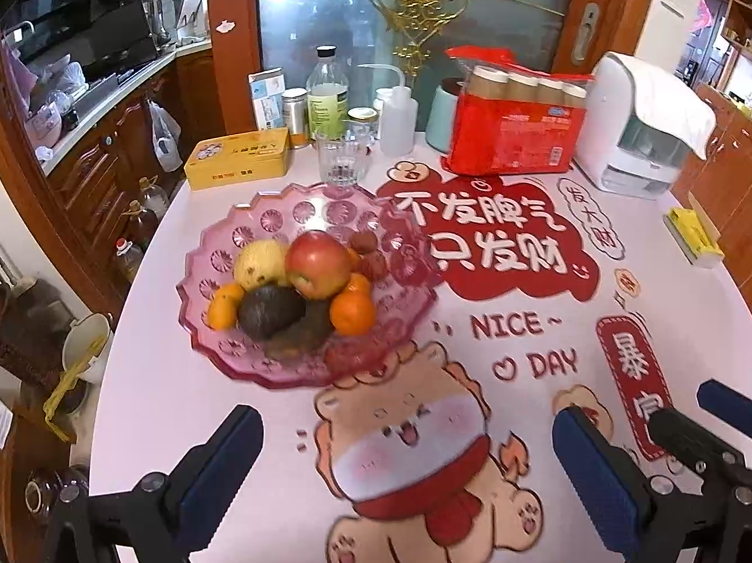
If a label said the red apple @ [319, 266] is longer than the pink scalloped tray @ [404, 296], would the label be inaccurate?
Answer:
Yes
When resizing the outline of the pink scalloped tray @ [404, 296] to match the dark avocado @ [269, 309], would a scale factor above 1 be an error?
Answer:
Yes
